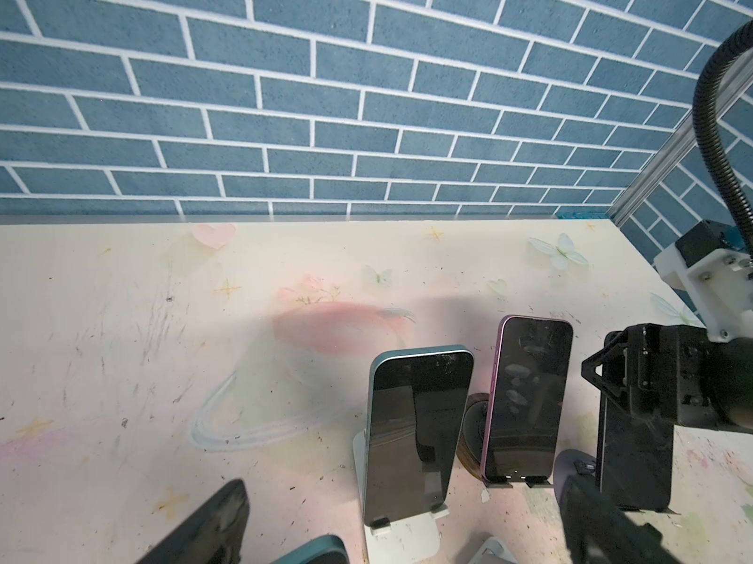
As a diptych made by cutting this image in two, which panel shows the purple phone at pixel x=534, y=341, left or right?
Answer: right
If my eyes are on the dark phone at pixel x=418, y=379 and I'm where the camera is, should I glance left or right to spot the purple phone at pixel x=534, y=341?
Answer: right
